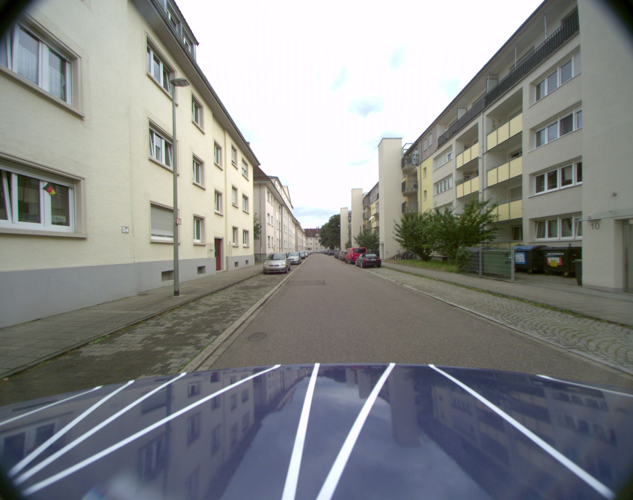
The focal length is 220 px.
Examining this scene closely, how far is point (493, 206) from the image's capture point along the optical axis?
14965 mm

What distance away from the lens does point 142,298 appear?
7506 mm

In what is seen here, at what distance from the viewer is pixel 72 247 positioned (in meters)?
5.44

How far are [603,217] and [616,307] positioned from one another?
3.08 meters

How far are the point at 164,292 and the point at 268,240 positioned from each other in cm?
2111

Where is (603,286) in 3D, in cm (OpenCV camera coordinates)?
(910, 109, 708)

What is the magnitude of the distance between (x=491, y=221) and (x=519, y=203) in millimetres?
1837

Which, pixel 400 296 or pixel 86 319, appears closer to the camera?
pixel 86 319

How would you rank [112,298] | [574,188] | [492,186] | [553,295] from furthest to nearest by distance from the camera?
[492,186] > [574,188] > [553,295] > [112,298]

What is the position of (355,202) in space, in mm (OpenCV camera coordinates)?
(9045, -12129, 53538)

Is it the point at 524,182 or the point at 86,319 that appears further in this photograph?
the point at 524,182

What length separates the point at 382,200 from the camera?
99.1 feet

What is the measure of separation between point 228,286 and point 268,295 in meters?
3.08

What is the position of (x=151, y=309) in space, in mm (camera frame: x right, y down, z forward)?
(-4635, 1592, 6210)

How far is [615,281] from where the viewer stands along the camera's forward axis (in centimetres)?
690

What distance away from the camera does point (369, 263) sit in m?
19.5

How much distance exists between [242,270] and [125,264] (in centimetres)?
1065

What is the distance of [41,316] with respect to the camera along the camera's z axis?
4802mm

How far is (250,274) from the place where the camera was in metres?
15.2

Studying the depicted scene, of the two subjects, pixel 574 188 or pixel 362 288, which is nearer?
pixel 362 288

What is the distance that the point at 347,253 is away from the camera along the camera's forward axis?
27824 mm

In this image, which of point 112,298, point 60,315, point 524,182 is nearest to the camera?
point 60,315

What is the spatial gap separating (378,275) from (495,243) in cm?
922
